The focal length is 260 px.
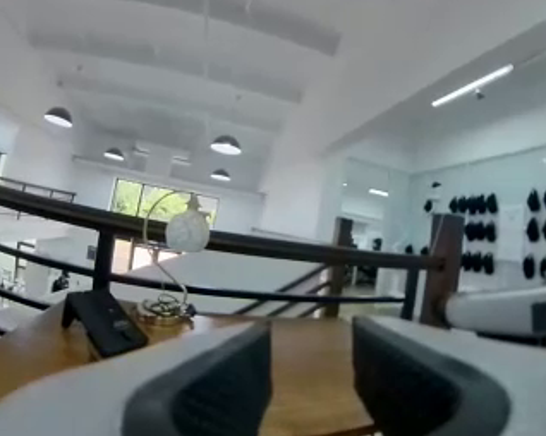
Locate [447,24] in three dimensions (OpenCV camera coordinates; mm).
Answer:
(1268, -1426, 1366)

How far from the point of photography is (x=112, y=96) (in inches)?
197.41

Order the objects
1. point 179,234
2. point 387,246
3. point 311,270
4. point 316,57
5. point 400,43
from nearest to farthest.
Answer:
1. point 179,234
2. point 400,43
3. point 311,270
4. point 316,57
5. point 387,246

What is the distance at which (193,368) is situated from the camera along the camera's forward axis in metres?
0.070

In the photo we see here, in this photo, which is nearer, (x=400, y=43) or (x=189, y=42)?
(x=400, y=43)

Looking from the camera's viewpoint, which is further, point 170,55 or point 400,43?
point 170,55

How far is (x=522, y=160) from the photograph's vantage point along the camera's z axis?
2360 mm

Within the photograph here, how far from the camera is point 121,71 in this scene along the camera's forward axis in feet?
14.369

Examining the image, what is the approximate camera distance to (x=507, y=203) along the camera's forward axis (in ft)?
8.399

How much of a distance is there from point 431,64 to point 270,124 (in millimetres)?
4450

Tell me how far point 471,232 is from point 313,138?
2759mm

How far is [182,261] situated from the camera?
2468 millimetres

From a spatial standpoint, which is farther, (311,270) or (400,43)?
(311,270)

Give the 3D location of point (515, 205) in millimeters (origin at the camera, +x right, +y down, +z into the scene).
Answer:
(3002, -103, 2444)

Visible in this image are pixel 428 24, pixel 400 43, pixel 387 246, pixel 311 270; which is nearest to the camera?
pixel 428 24

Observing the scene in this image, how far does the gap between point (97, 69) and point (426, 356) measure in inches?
247.43

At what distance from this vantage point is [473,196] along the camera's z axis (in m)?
3.108

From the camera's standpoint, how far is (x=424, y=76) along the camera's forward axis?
1620mm

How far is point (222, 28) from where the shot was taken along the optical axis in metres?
3.299

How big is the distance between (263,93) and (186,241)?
4.536m

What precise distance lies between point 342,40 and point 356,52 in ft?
2.214

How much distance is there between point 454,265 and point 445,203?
2.797 m

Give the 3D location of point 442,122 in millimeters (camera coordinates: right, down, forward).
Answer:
(2804, -1570, 3619)
